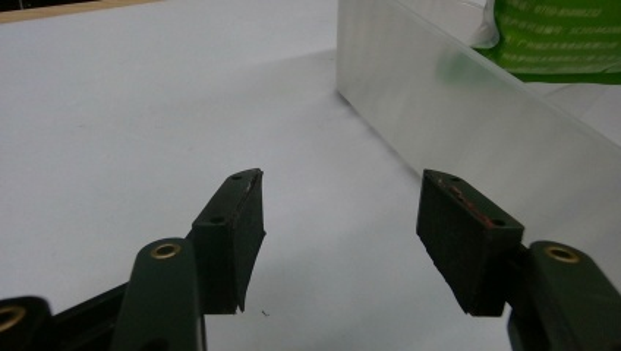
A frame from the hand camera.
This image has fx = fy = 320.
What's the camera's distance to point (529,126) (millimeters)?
Depth: 125 mm.
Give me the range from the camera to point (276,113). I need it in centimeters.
It's about 24.1 cm away.
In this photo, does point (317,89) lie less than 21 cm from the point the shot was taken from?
no
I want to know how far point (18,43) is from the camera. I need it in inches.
Depth: 10.9 in.
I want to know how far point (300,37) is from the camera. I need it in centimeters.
Around 31.4 cm.
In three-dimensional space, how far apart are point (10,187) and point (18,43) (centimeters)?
Around 17.2 cm.
